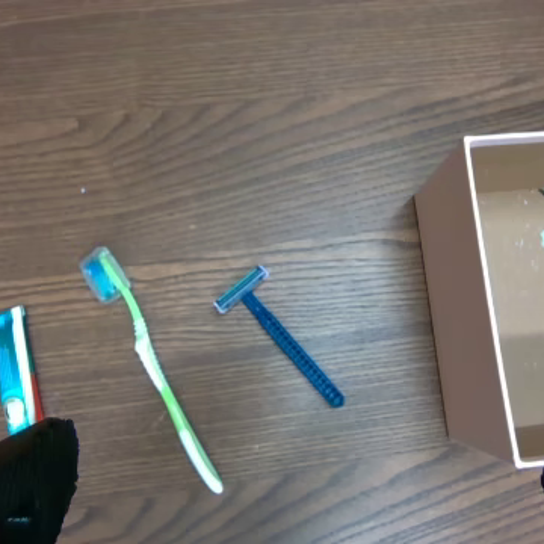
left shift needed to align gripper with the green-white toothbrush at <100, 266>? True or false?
True.

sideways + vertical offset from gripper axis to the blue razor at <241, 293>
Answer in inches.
left: 1.9, then down: 3.7

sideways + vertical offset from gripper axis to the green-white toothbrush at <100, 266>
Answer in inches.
left: 5.8, then down: 3.0

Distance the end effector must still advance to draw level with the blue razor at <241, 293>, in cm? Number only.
23.3

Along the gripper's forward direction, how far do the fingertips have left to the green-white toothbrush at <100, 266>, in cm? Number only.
24.2

